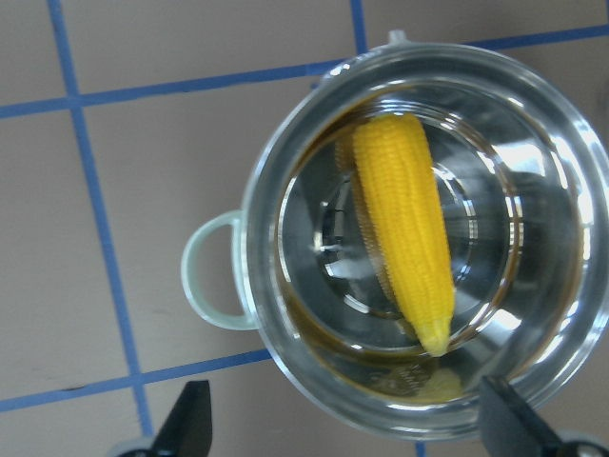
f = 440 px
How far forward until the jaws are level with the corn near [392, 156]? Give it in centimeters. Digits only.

14.4

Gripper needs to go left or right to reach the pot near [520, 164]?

right

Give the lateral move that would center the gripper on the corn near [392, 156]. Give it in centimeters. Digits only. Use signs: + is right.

+4.5

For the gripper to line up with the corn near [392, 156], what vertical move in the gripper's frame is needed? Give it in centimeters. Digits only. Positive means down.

-9.2

